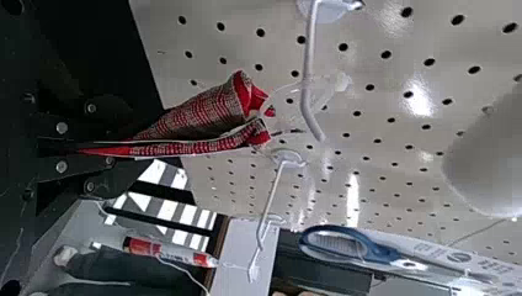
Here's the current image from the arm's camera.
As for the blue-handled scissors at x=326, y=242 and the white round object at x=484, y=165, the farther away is the blue-handled scissors.
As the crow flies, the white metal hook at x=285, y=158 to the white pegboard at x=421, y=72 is 15.5 centimeters.
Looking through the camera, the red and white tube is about 39.3 centimeters away.
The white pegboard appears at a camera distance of 18.4 centimeters.
